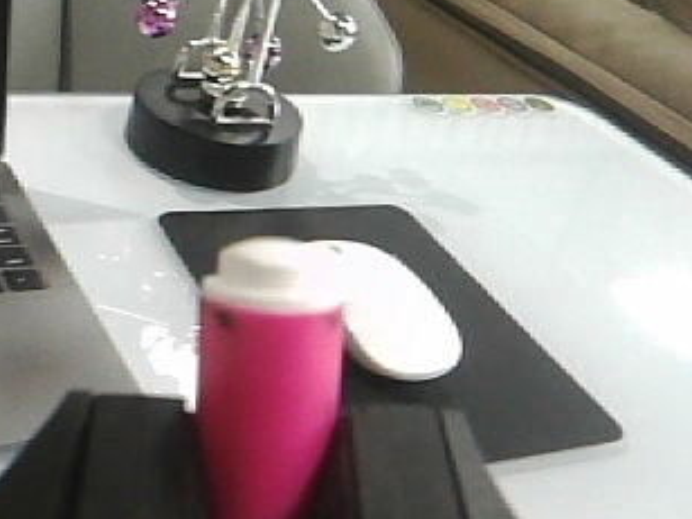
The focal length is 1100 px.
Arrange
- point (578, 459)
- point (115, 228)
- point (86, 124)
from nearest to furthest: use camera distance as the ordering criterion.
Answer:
point (578, 459) → point (115, 228) → point (86, 124)

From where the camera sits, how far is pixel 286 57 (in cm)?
87.0

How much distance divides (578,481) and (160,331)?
197 millimetres

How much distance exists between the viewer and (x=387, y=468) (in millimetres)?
101

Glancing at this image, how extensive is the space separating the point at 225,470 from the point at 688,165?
123.9 cm

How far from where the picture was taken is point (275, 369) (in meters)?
0.10

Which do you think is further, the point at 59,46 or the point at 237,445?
the point at 59,46

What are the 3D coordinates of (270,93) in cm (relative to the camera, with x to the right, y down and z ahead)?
(-4.4, -9.8, 64.6)

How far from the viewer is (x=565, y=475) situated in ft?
1.63

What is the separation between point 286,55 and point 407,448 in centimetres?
78.8

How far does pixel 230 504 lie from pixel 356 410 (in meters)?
0.01

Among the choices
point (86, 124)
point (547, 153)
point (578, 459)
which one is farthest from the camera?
point (547, 153)

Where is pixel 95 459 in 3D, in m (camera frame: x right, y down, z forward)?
(-0.023, 0.018, 0.100)

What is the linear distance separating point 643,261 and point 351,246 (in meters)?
0.22

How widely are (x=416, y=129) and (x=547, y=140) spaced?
0.11 m

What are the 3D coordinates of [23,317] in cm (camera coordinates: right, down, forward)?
(-13.8, 2.5, 46.6)

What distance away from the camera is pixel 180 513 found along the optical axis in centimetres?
9.5

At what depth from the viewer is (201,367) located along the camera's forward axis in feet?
0.35

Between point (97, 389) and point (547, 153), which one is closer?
point (97, 389)

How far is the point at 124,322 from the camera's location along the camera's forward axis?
0.50 metres

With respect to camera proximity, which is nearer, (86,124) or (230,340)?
(230,340)

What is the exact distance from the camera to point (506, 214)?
2.323 ft

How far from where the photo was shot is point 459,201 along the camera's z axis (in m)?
0.71
